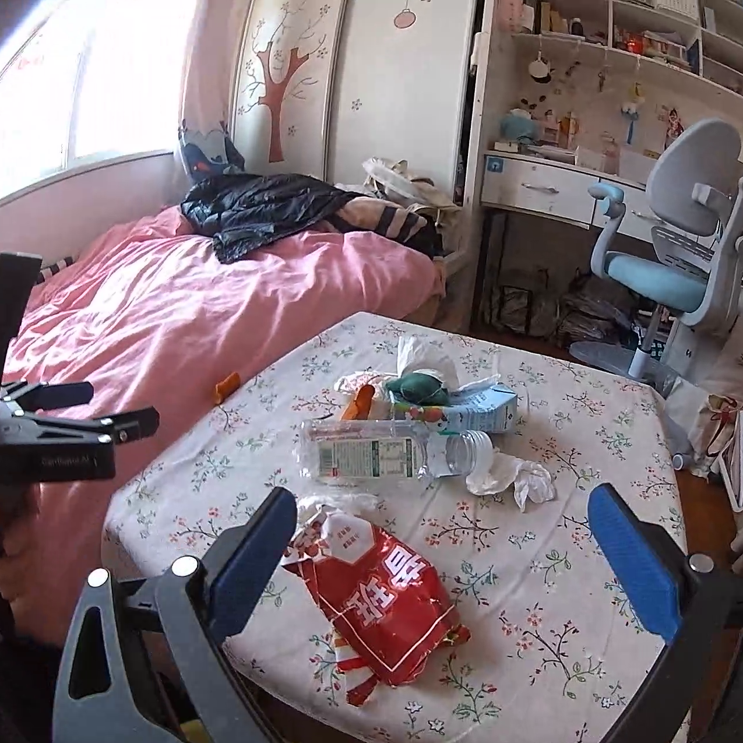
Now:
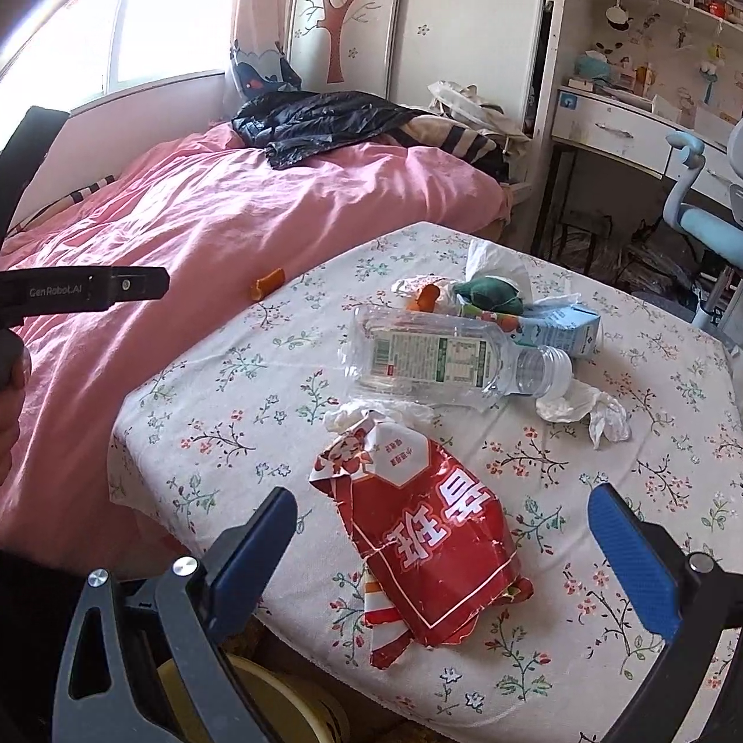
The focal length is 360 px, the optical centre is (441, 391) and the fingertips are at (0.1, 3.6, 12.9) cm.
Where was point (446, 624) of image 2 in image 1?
[403, 667]
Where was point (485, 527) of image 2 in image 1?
[424, 589]
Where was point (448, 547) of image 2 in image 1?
[397, 607]
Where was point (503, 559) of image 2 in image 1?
[440, 613]
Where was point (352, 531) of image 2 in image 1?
[319, 601]
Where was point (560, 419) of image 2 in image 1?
[487, 492]
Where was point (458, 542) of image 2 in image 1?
[405, 602]
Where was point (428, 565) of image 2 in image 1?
[382, 623]
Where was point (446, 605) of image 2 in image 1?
[401, 652]
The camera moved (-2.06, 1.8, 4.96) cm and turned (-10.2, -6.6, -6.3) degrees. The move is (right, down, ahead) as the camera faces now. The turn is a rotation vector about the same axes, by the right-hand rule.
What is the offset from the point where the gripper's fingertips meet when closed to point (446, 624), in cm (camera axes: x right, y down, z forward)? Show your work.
Match in image 1: (403, 667)
Lens distortion: too large to triangulate
Estimated depth ≈ 14.7 cm
Right of the camera ≈ 0.2 cm
Down from the camera ≈ 11.3 cm
Offset = (right, down, depth) − fingertips = (0.2, 11.3, 14.7) − (0.1, 3.6, 12.9) = (0.1, 7.7, 1.8) cm
If I closed now, would that point be between the fingertips? no
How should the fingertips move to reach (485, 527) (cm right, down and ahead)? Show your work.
Match in image 1: (424, 589)
Lens distortion: too large to triangulate
Estimated depth ≈ 17.2 cm
Right of the camera ≈ 2.3 cm
Down from the camera ≈ 6.9 cm
Offset = (right, down, depth) − fingertips = (2.3, 6.9, 17.2) − (0.1, 3.6, 12.9) = (2.2, 3.3, 4.3) cm
If I closed now, would that point be between the fingertips? no
